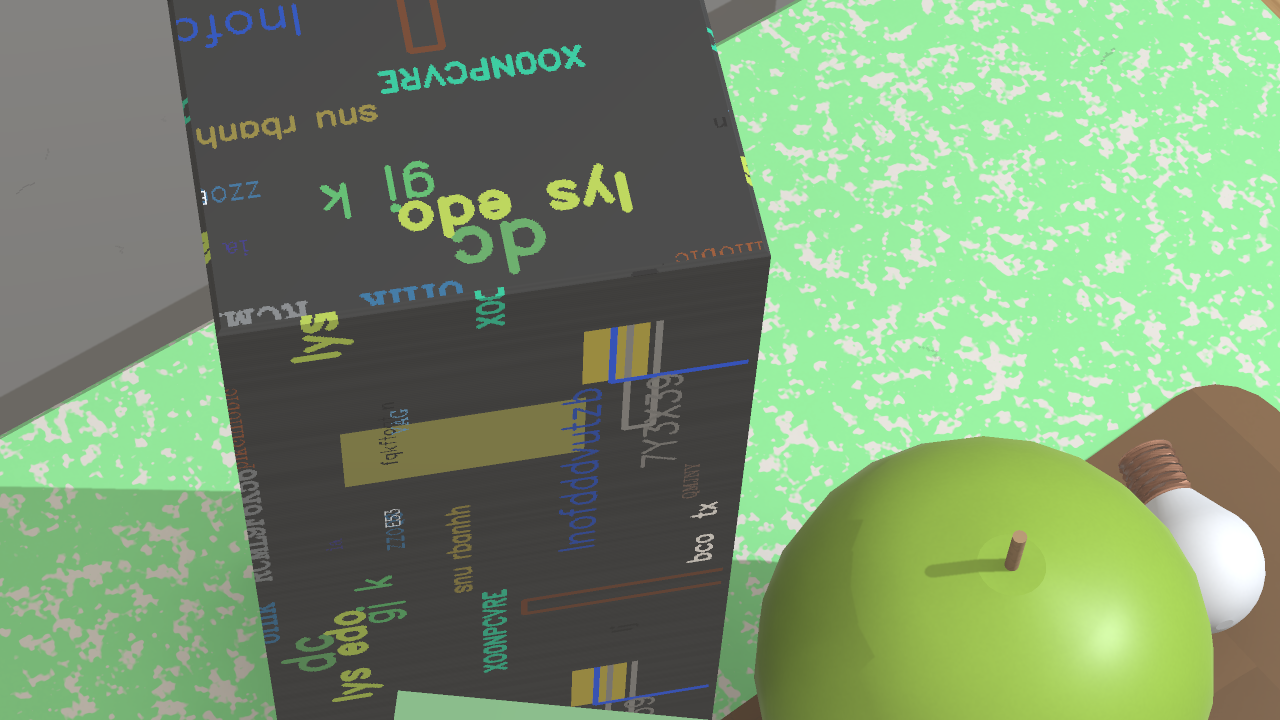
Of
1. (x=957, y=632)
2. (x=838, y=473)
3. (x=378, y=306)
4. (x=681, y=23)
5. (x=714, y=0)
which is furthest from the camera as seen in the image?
(x=714, y=0)

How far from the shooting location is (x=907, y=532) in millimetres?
530

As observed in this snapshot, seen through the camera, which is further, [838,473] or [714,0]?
[714,0]

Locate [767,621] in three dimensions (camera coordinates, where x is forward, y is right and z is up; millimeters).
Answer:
(549, 23, -47)

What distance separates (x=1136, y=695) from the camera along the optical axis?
0.522 metres

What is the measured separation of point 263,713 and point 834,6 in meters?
0.212

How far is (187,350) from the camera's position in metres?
0.632

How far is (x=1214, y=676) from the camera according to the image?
60.0 cm

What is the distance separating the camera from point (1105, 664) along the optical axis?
0.520 m

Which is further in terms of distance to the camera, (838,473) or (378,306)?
(838,473)

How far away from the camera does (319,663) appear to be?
0.484 m

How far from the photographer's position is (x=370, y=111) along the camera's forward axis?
1.368 feet

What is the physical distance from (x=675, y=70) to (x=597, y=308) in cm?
3.7

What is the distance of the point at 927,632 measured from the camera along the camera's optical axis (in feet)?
1.706

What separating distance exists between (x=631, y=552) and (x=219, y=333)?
3.85 inches

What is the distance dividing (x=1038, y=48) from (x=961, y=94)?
22mm

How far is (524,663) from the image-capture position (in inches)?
19.62

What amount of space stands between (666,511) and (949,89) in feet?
0.775

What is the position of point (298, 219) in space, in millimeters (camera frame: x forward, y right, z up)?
(407, -46, 19)

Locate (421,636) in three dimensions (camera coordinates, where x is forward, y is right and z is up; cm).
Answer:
(48.3, -3.5, -4.4)

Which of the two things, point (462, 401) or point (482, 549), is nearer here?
point (462, 401)

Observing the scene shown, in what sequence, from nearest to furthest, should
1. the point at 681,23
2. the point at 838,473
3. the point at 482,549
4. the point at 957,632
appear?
the point at 681,23 → the point at 482,549 → the point at 957,632 → the point at 838,473

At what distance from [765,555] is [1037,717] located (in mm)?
106
